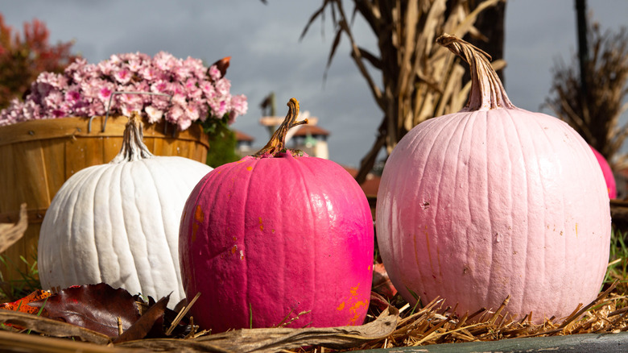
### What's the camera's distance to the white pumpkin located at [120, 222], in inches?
34.6 inches

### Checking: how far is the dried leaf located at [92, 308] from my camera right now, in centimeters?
72.0 centimeters

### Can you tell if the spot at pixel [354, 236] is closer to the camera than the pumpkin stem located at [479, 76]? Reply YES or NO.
YES

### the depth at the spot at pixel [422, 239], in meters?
0.771 meters

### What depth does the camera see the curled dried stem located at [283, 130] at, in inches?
29.6 inches

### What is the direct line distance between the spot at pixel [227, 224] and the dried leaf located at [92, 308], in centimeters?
17.9 centimeters

